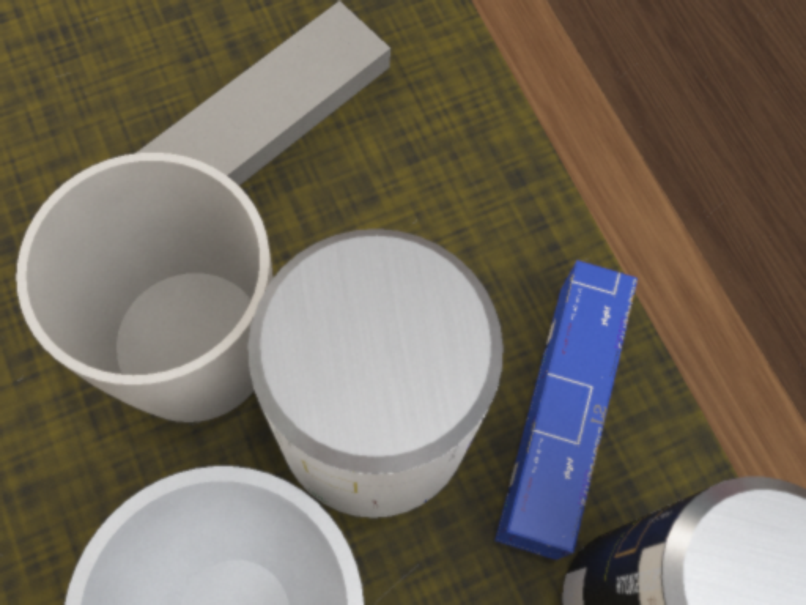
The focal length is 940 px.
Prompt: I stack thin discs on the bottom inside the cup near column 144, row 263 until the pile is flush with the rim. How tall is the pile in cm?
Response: 8

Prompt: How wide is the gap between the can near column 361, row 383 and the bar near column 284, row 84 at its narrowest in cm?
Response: 8

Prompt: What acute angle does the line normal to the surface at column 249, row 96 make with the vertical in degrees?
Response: 0

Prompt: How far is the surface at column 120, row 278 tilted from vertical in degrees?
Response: 7

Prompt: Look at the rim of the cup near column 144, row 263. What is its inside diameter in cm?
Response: 7

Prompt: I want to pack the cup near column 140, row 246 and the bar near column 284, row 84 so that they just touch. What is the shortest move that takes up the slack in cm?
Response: 2

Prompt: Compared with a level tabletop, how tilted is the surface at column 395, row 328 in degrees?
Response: 0

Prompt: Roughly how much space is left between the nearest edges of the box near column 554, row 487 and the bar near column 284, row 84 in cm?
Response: 13

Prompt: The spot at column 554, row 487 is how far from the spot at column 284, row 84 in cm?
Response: 20

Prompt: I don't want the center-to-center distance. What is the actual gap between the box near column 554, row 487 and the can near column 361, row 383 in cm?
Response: 2

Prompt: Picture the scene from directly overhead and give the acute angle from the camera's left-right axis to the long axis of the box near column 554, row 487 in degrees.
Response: 73

